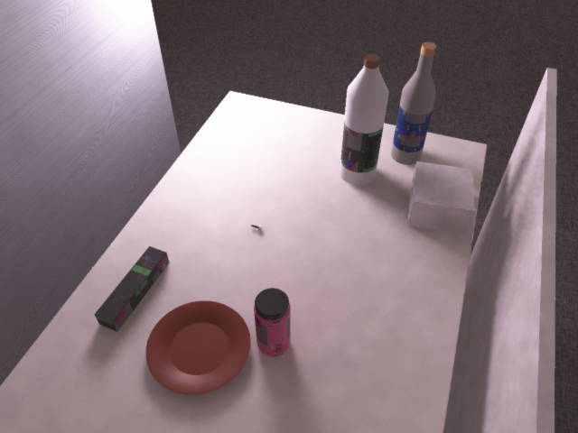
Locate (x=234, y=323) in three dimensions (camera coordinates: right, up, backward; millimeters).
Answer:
(-102, -199, -959)

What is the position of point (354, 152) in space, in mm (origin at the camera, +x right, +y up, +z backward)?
(148, 144, -1166)

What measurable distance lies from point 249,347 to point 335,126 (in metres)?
0.699

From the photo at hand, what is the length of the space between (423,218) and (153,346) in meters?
0.613

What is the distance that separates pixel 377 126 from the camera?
3.663 feet

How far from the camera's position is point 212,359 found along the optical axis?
91.8cm

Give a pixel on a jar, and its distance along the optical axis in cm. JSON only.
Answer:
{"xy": [273, 321], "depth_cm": 84.0}

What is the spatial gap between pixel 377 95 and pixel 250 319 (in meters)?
0.522

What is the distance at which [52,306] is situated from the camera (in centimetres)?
132.6

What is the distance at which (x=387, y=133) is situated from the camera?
137.2 centimetres

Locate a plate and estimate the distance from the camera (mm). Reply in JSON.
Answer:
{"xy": [198, 347], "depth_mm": 934}

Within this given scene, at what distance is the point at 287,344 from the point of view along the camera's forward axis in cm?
91.5

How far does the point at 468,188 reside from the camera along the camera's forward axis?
3.666 ft

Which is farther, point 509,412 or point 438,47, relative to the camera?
point 438,47

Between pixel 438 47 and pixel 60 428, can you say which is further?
pixel 438 47

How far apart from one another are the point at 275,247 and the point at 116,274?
0.330 meters

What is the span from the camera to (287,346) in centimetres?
92.2

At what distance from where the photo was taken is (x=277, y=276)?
1.048m

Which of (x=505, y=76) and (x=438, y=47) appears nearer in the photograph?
(x=505, y=76)
